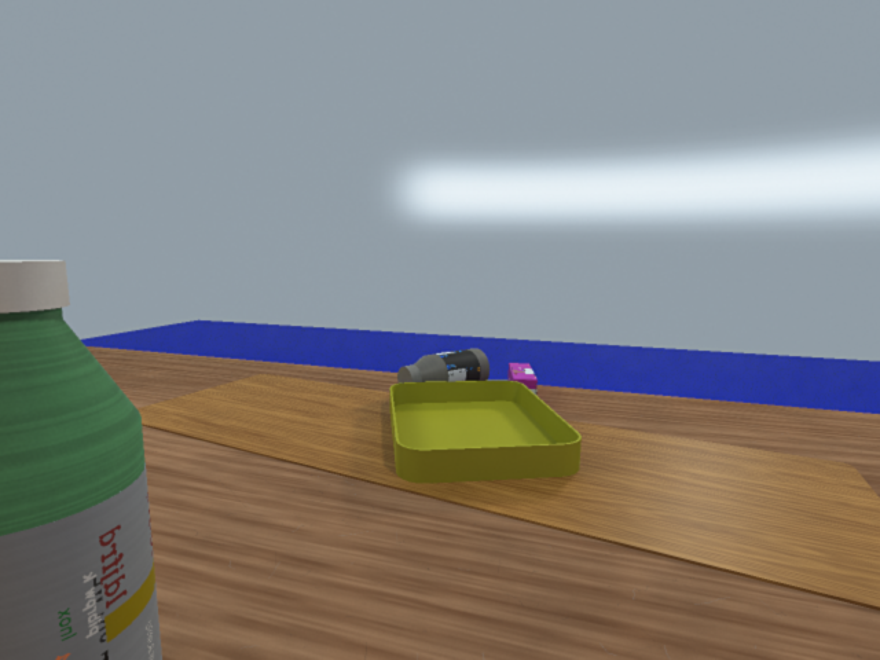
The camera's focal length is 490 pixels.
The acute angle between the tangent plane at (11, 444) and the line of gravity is 28 deg.
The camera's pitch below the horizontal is 9 deg.
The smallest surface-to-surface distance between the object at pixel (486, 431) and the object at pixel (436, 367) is 0.5 cm.
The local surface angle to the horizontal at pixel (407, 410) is 1 deg.
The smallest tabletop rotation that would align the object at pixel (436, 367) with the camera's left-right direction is 38 deg.
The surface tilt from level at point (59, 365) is 62 deg.
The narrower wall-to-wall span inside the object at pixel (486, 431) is 14.1 cm.
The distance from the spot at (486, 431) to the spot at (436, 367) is 12.1 cm.
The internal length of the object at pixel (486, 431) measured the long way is 18.4 cm.
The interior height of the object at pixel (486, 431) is 2.3 cm.
